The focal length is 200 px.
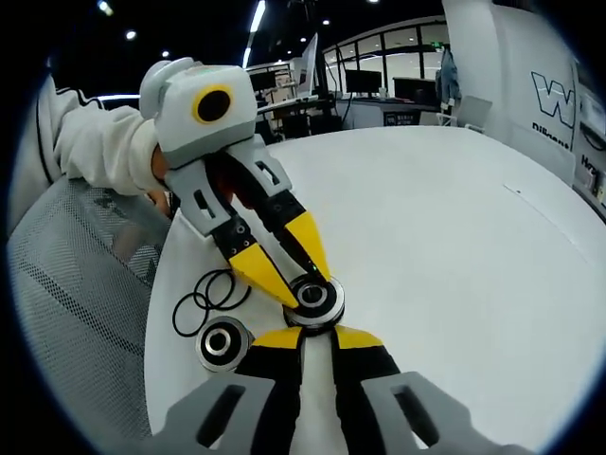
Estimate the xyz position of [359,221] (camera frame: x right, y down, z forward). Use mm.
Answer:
(47, -13, 204)

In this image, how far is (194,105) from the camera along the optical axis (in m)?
0.081

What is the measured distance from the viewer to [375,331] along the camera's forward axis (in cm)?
11.5

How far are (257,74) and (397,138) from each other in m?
3.521

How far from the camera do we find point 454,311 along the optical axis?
111mm

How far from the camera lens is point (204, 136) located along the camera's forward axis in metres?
0.100

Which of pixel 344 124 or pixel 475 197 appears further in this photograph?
pixel 344 124

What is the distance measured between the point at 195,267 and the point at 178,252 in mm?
49

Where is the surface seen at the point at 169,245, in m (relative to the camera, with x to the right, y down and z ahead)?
(-0.190, 0.015, 0.216)

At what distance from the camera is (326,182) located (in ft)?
0.922

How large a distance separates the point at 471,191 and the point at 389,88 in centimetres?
415.3

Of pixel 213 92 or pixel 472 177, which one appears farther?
pixel 472 177

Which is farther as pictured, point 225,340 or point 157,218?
point 157,218

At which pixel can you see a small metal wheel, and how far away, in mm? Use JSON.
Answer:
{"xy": [317, 300], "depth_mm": 119}

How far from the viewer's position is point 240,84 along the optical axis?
0.095 meters

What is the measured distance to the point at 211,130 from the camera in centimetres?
10.1

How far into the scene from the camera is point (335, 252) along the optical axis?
17.4cm

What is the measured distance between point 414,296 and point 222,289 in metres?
0.155
